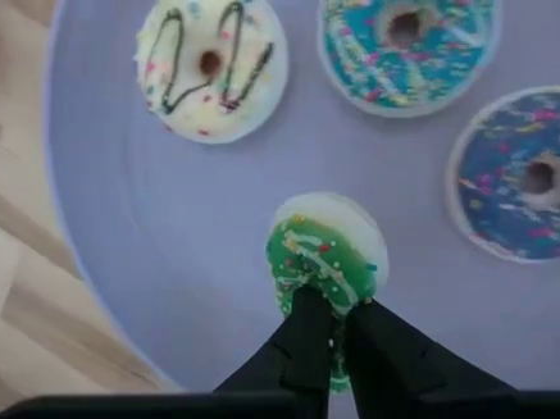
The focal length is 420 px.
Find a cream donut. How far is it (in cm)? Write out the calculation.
Pixel: (210, 57)
Endpoints: (137, 71), (287, 71)
Size in the image = 287 - 137 = 150 px
Actual size ≈ 4.7 cm
Depth = focal length * actual size / size in the image = 420 * 4.7 / 150 = 13.2 cm
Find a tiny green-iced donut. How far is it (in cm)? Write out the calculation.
Pixel: (327, 255)
Endpoints: (267, 255), (386, 255)
Size in the image = 386 - 267 = 119 px
Actual size ≈ 3.1 cm
Depth = focal length * actual size / size in the image = 420 * 3.1 / 119 = 10.9 cm
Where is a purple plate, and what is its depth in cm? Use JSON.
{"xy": [168, 200], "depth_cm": 15.0}
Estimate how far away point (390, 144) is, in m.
0.129
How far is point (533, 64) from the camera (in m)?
0.117
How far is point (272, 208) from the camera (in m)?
0.142
